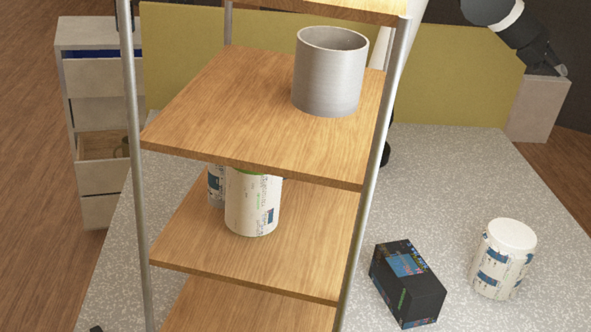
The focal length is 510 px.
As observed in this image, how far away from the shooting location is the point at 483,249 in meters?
0.86

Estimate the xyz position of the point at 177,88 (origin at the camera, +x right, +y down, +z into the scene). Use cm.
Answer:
(-30.1, -19.8, 130.9)

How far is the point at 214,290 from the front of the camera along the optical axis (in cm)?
82.9

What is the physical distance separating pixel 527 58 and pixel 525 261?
41.7cm

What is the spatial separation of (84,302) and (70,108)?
1.23 meters

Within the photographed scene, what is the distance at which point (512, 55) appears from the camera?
4.355ft

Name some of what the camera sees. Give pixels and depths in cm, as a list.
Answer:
- can [251, 202]: 65.1 cm
- mug [328, 70]: 59.6 cm
- jar [502, 258]: 83.6 cm
- box [406, 284]: 79.7 cm

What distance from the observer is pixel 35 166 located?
246.8 cm

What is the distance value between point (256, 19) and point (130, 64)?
777 mm

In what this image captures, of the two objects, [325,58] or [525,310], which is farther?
[525,310]

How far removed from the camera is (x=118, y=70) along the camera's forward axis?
1.72m

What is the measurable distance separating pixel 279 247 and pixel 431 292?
0.27 meters

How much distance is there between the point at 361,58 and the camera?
1.976ft

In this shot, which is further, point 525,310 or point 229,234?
point 525,310

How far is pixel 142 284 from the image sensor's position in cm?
65.8

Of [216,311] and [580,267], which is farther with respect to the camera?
[580,267]

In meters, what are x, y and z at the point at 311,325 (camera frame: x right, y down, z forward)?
(0.025, 0.247, 0.790)

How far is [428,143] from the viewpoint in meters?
1.33
